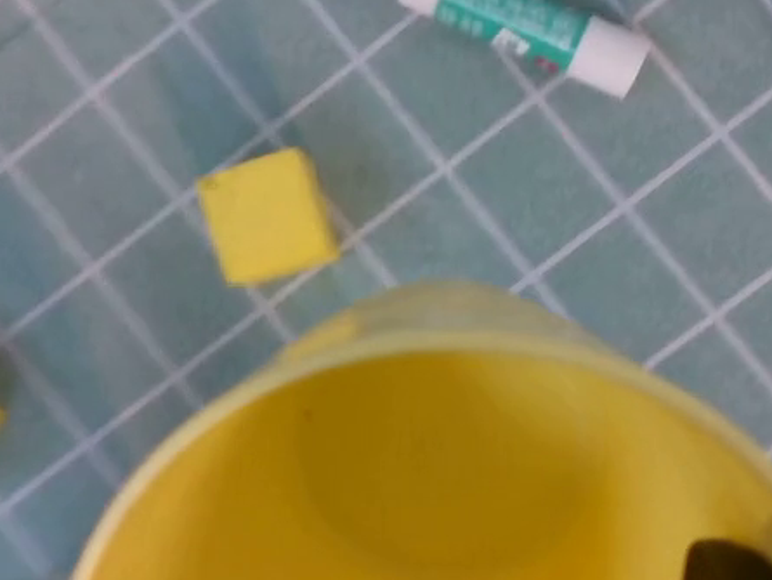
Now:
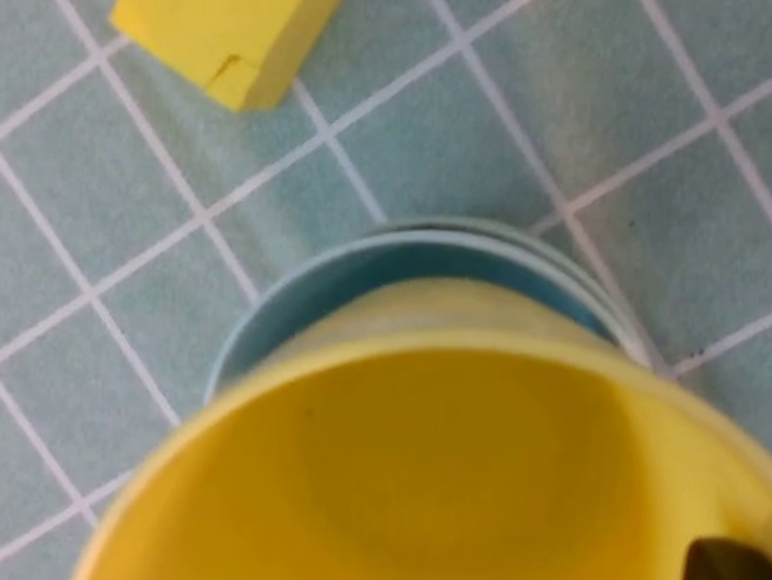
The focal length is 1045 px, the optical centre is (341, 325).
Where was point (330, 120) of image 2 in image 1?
[0, 503]
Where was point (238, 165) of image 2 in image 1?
out of view
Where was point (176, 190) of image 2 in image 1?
out of view
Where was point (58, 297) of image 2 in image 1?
out of view
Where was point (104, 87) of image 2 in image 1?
out of view
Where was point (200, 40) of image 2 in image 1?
out of view
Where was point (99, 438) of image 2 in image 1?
out of view
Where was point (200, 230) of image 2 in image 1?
out of view
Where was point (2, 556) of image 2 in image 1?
out of view
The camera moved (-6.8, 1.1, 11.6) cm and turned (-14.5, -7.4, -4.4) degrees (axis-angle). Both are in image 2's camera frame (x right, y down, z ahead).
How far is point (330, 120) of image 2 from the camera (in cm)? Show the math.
In image 1: (0, 503)
Lens distortion: small
With the camera's turn undone = (0, 503) rotated by (14.5, 7.4, 4.4) degrees = (145, 215)
Disparity in x = 145 - 330 = -185 px
Pixels from centre = 145 - 341 = -196 px
Depth = (focal length * move right - pixels from centre * move ahead) / disparity = (1045 * (-6.8) - (-196) * 11.6) / (-185) = (-7106 - (-2273.6)) / (-185) = -4832.4 / (-185) = 26.1 cm
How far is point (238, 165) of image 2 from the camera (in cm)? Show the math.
In image 1: out of view, so can't triangulate
Depth ≈ 27.1 cm
